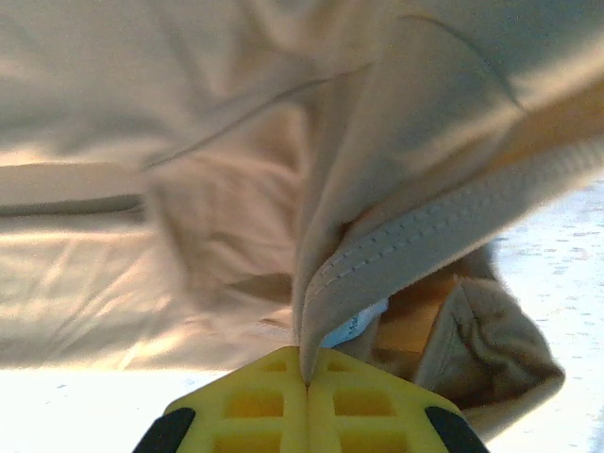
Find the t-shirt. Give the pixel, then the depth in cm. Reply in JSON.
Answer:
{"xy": [190, 217], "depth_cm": 16.8}

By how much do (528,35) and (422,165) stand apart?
0.058 meters

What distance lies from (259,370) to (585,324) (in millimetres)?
194

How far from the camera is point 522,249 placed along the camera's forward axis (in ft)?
0.562

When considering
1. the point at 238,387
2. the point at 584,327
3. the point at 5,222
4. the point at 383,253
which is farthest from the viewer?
the point at 584,327

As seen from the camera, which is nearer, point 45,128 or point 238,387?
point 238,387

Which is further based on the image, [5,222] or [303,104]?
[5,222]

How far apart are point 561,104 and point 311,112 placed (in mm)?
94

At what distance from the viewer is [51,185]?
163 millimetres

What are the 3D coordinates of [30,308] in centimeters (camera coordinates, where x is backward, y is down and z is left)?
(-19.6, 4.2, 14.6)

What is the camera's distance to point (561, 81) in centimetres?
13.4

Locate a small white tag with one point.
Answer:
(358, 326)

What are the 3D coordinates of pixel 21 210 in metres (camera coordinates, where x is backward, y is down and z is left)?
(-0.170, -0.009, 0.131)

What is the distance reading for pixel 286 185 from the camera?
6.30 inches

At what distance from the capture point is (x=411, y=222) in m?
0.099

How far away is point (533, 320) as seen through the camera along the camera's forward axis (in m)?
0.190

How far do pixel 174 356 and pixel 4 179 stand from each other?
4.75 inches

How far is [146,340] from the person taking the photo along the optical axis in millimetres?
204

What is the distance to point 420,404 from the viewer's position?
63 mm
